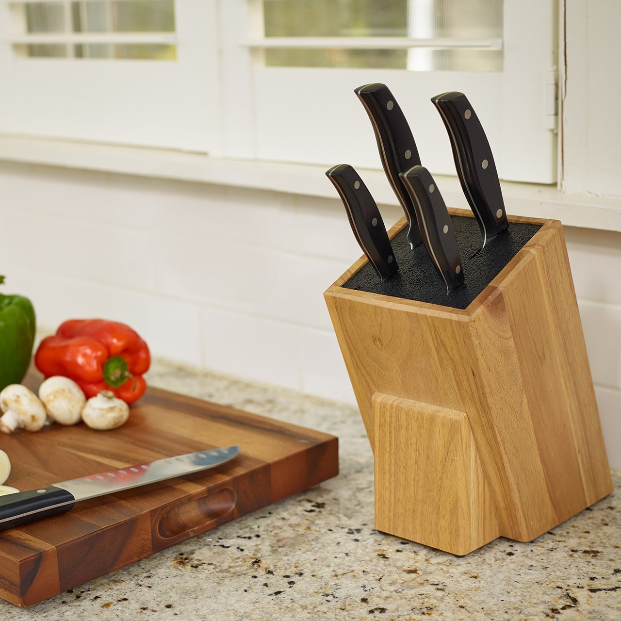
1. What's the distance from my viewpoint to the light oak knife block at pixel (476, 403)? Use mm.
Close to 949 mm.
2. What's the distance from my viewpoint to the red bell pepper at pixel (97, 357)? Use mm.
Close to 1251 mm.
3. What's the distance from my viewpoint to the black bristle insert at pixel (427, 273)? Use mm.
Close to 978 mm.
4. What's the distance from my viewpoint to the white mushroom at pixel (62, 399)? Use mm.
Close to 1181 mm.
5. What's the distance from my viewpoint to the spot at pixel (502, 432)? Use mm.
Close to 954 mm.
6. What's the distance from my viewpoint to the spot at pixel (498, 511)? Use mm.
Close to 1004 mm.
